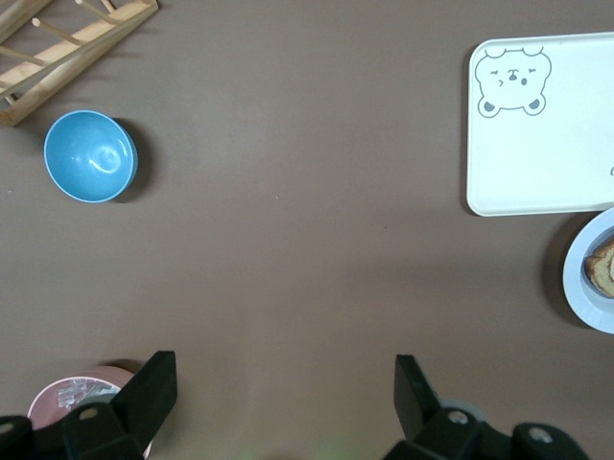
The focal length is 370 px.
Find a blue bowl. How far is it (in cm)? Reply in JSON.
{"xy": [90, 152], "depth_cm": 58.4}
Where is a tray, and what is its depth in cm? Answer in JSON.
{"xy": [540, 136], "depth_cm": 58.1}
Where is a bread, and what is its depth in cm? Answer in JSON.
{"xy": [598, 265], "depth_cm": 56.7}
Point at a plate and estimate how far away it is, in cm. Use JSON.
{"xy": [589, 304], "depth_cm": 60.1}
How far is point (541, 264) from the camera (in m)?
0.618
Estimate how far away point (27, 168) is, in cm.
60.7
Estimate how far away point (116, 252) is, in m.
0.628
